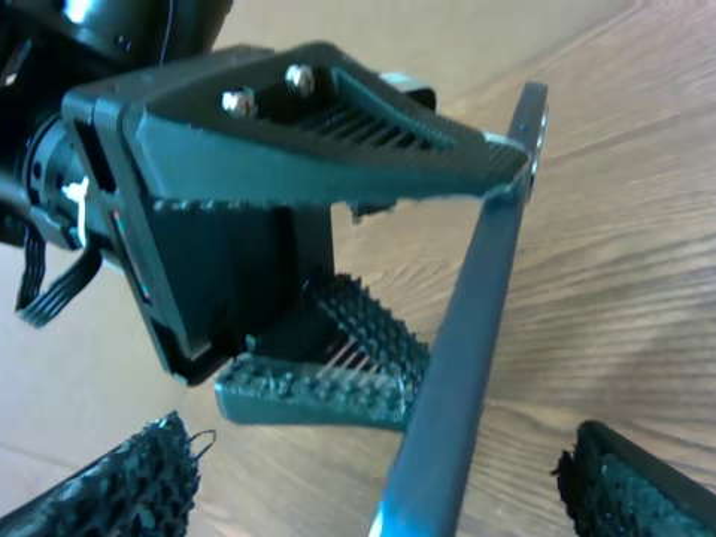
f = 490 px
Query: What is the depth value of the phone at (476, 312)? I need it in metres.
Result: 0.07 metres
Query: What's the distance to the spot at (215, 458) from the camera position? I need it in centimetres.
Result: 62 centimetres
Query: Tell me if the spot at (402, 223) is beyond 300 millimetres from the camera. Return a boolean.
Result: true
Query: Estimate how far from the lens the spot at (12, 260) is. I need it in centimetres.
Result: 74 centimetres
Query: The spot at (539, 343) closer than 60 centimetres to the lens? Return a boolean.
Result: true
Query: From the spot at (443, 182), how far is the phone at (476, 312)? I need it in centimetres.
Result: 3 centimetres
